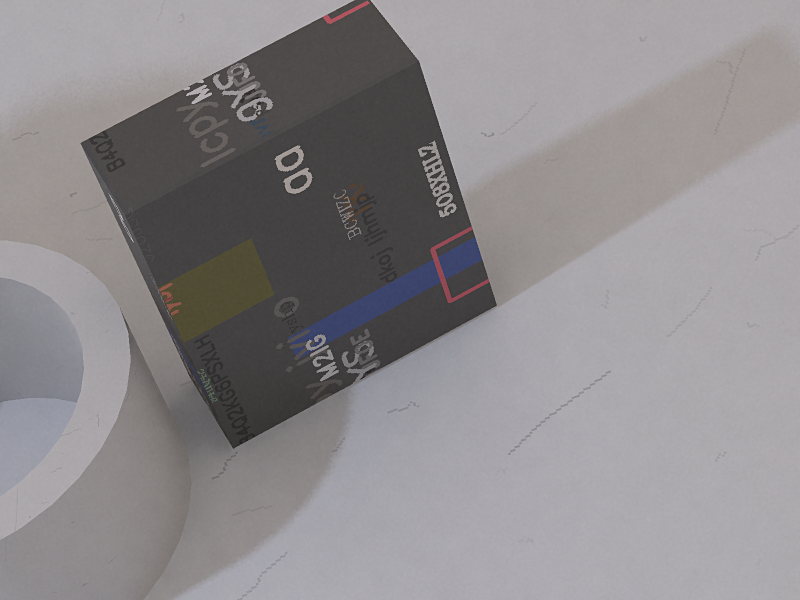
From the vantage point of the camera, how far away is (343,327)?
0.629m

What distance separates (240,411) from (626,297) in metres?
0.098

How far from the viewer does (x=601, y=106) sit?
0.686 metres

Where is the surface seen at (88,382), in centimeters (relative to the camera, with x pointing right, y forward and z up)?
(-7.1, 59.9, -1.9)

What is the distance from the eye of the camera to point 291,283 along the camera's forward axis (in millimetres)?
612

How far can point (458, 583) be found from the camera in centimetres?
59.8

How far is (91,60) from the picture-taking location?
2.446 ft

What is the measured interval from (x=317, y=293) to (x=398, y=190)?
32 millimetres

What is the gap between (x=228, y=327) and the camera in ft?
2.007

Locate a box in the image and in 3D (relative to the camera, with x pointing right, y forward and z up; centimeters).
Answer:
(296,218), at (-2.4, 59.9, 1.9)

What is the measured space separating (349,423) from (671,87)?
12.9 centimetres

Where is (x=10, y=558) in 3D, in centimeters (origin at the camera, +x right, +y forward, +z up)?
(-8.6, 57.9, -5.7)

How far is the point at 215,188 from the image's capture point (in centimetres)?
58.3

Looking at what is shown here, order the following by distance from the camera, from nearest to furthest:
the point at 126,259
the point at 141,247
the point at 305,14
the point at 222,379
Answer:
the point at 141,247
the point at 222,379
the point at 126,259
the point at 305,14

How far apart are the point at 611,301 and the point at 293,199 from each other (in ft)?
0.302

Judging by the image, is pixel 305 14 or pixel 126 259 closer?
pixel 126 259

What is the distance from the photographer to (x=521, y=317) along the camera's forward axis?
0.645 m
